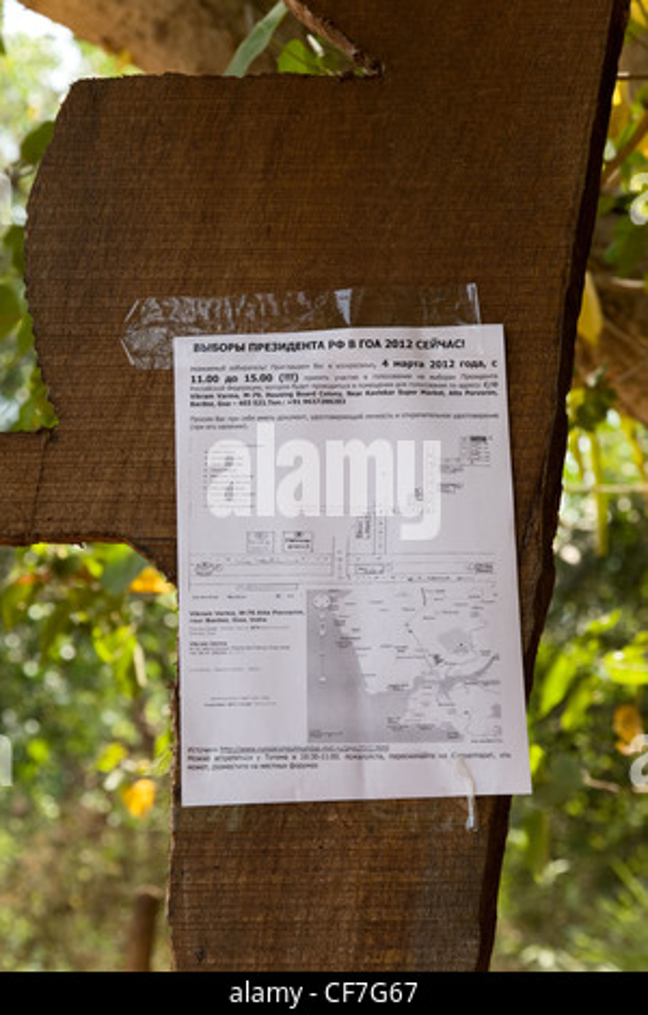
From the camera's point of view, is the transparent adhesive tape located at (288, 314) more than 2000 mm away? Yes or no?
no
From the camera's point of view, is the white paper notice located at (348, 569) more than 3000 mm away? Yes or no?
no
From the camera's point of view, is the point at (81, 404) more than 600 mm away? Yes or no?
yes
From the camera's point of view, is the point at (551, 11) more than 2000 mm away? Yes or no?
no
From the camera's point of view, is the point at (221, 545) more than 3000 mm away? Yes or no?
no
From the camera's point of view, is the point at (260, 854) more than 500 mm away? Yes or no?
yes
